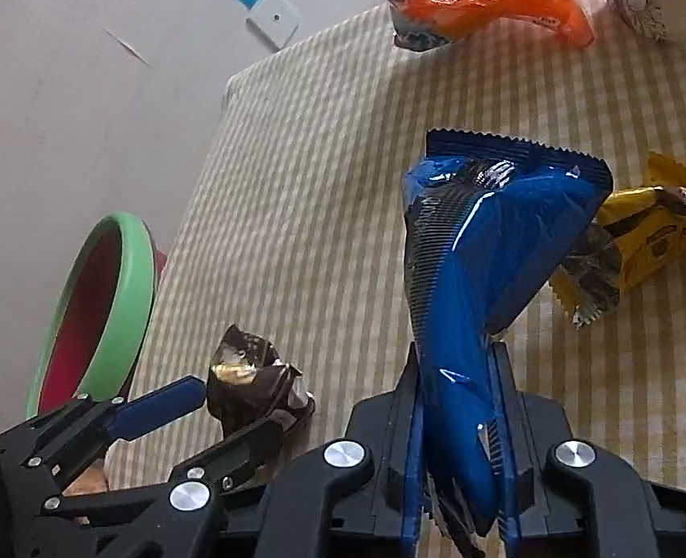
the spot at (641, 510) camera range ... 5.7 cm.
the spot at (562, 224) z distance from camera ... 11.9 cm.
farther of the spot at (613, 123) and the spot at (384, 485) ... The spot at (613, 123).
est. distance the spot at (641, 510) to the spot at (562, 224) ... 8.1 cm.
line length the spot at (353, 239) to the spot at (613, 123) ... 14.5 cm.
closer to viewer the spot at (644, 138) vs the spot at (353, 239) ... The spot at (644, 138).
